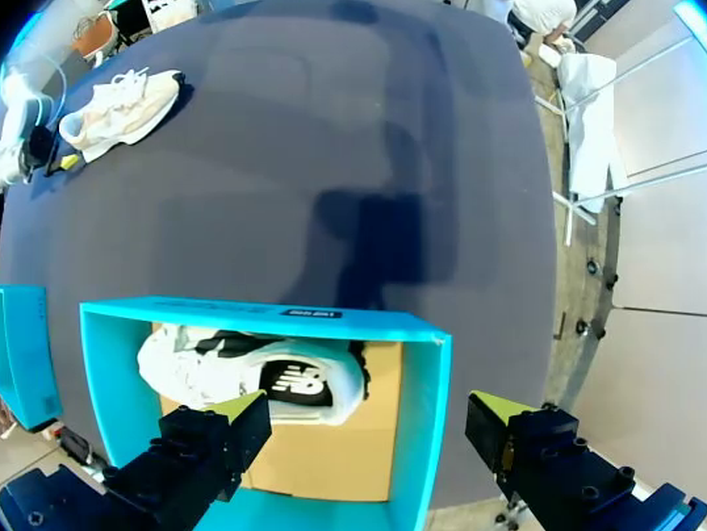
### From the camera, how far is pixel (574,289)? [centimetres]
110.5

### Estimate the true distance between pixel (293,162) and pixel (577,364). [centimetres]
162.2

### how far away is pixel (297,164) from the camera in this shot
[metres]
0.343

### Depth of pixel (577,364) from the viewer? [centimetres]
107.4

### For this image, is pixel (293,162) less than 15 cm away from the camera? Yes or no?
No.

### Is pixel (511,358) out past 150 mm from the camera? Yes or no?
Yes.

